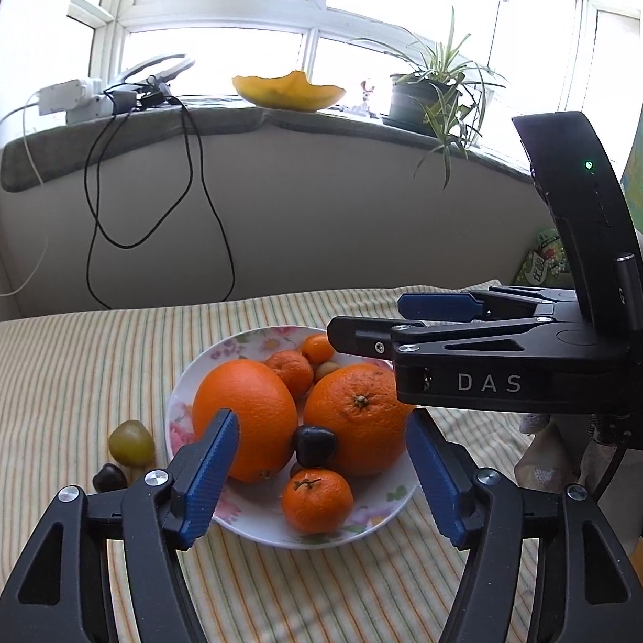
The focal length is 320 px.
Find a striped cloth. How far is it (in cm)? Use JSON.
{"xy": [333, 600], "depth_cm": 13.7}
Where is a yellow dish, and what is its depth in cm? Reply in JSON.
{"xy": [289, 91], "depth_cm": 35.6}
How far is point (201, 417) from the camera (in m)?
0.17
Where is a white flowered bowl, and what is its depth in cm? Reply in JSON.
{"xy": [248, 510], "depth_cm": 16.0}
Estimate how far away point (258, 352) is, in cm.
25.5
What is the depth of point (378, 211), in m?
0.53
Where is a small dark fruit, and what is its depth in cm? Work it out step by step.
Position in the image: (316, 444)
Opposite edges: (294, 446), (336, 446)
Size in the image = 336 - 294 = 42 px
Actual size ~ 2.3 cm
Depth = focal length * actual size / size in the image = 320 * 2.3 / 42 = 17.5 cm
